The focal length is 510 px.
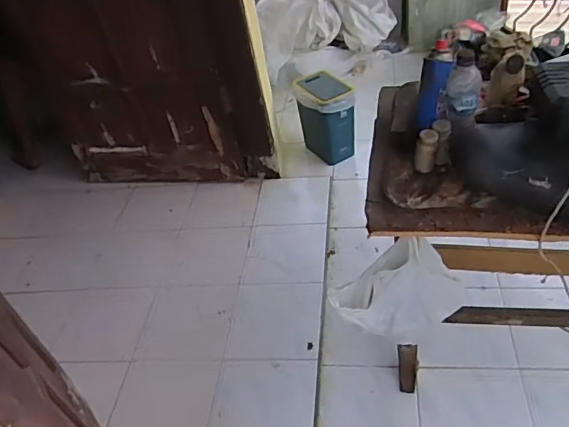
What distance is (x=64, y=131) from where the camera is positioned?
2442 millimetres

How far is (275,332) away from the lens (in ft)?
5.44

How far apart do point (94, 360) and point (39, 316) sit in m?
0.28

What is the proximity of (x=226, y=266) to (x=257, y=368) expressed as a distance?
1.404 feet

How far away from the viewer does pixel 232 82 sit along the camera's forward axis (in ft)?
6.62

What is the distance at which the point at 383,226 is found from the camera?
0.94 m

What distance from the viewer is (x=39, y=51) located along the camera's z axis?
2.25 metres

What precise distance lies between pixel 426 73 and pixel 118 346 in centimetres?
130.4

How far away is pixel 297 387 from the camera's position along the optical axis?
1517 millimetres

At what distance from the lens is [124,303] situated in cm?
184.7

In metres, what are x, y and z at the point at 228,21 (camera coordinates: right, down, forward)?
(-0.207, -0.719, 1.900)

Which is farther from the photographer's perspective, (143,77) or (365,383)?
(143,77)

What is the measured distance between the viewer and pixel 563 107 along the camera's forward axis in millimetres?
851

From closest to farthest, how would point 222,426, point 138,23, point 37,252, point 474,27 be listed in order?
1. point 222,426
2. point 138,23
3. point 37,252
4. point 474,27

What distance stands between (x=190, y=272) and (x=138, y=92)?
0.79 metres

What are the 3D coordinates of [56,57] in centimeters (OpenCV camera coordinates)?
(-97.4, -67.0, 222.1)

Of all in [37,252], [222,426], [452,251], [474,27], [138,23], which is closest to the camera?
[222,426]

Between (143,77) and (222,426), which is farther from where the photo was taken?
(143,77)

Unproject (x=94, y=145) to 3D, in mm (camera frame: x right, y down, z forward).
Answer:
(-870, -316, 2386)

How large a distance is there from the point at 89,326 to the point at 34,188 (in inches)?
42.46

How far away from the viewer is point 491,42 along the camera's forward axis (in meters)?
2.33

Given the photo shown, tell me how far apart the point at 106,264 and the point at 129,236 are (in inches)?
6.87
